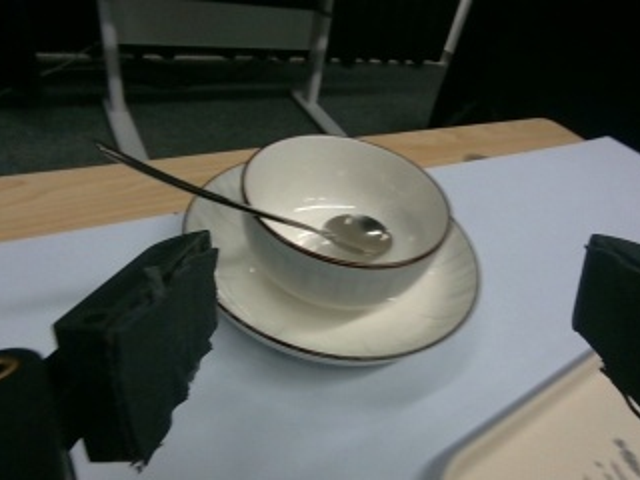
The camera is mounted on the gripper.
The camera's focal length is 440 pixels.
Please report the distance between the lens and the spoon at pixel 231,203. I need it in mm. A rough figure will do.
Depth: 216 mm.
Please report the distance between the lens and pixel 593,313. I need it in mm. A rough figure will do.
Depth: 85 mm.
Please report the distance between the lens and pixel 39,85. I need it in mm. A rough figure will do.
Depth: 1525 mm.
Please report the distance between the lens and pixel 171,451. I need it in mm. A rough figure will do.
Depth: 187 mm.
Please report the distance between the lens and pixel 205,177. I need it in mm. A rough figure will do.
Depth: 376 mm.
Please report the distance between the lens and pixel 259,329. I need it in mm. A rough figure will do.
Depth: 219 mm.
Pixel 611,441: less than 90 mm from camera? Return a boolean.
false
